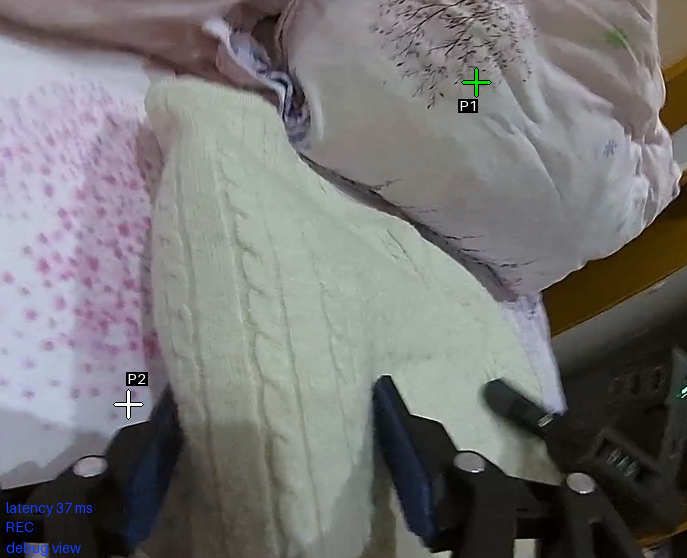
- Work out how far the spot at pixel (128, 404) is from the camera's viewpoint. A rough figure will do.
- approx. 11 cm
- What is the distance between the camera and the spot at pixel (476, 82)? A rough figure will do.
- approx. 22 cm
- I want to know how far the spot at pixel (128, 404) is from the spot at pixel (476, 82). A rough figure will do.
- approx. 25 cm
